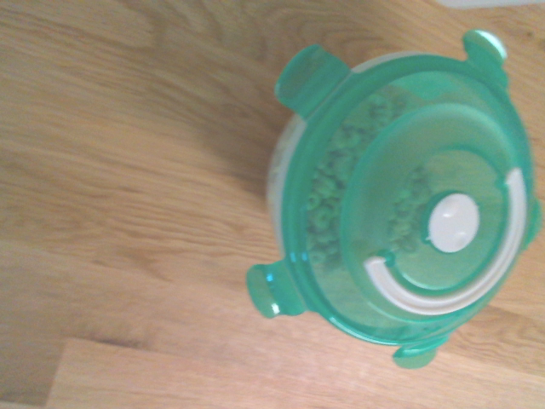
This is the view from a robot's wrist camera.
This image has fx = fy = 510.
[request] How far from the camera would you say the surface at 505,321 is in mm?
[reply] 448 mm
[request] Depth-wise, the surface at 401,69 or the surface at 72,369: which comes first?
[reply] the surface at 401,69
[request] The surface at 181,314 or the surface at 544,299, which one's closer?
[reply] the surface at 181,314
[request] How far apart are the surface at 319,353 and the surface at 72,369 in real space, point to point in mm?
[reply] 169 mm
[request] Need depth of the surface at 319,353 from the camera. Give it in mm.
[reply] 381 mm
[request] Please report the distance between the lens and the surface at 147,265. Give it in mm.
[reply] 315 mm
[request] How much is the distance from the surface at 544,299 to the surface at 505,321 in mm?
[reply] 45 mm
